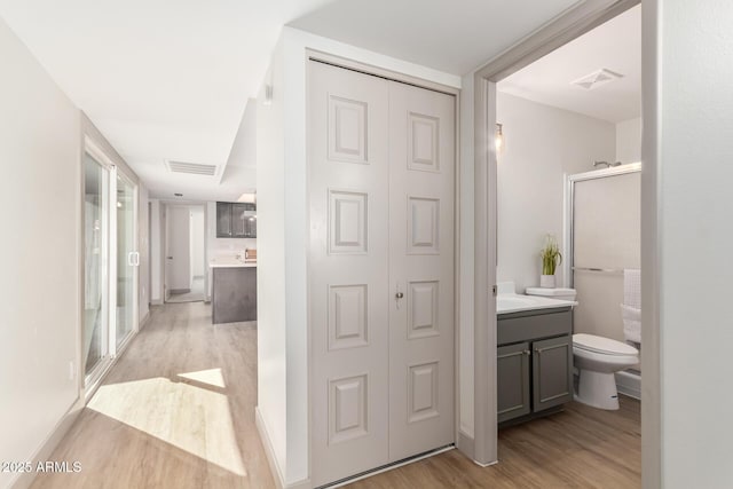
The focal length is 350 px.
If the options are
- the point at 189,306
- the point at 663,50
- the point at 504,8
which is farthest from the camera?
the point at 189,306

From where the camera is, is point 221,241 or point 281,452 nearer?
point 281,452

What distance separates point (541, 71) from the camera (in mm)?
2631

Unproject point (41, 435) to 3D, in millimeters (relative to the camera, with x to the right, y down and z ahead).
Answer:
(-1874, 1104, 2035)

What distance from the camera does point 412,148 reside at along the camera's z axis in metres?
2.06

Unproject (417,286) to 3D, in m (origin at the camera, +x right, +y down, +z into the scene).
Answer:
(0.30, 0.25, 2.08)

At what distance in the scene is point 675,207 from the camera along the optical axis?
114cm

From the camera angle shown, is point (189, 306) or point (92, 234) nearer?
point (92, 234)

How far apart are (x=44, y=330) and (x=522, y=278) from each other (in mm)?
3404

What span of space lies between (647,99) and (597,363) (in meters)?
2.15

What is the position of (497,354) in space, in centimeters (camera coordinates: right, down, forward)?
(84, 70, 225)

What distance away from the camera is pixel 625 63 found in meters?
2.52

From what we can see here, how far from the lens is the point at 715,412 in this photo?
1.03 metres

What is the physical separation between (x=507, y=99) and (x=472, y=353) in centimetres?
219

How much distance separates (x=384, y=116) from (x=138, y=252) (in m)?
4.73

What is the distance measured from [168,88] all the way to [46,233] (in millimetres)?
1166

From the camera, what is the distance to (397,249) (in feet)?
6.61

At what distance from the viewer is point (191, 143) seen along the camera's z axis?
3613 millimetres

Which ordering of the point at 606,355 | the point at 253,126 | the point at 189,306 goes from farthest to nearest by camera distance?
the point at 189,306 → the point at 253,126 → the point at 606,355

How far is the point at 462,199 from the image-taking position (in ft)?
7.10

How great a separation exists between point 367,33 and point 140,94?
1.73 metres

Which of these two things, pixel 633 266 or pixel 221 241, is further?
pixel 221 241

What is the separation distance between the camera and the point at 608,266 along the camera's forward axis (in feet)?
10.4
